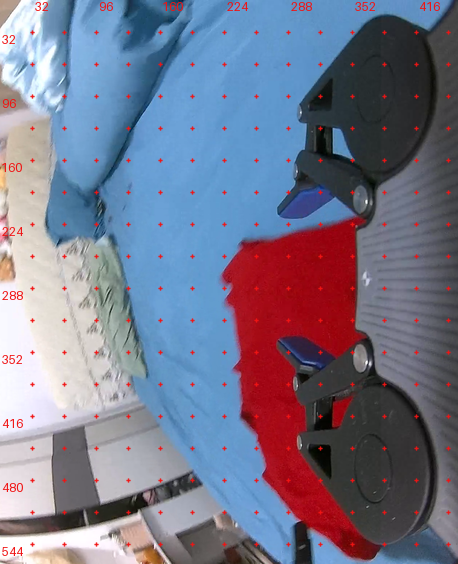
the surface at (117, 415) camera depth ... 160.9 cm.
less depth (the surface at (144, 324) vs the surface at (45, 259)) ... The surface at (144, 324).
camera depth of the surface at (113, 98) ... 39.3 cm.
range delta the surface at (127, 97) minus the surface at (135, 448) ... -88.2 cm.
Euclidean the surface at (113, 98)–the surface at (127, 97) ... 2.7 cm.
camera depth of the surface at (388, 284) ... 5.1 cm.
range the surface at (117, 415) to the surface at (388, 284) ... 199.3 cm.
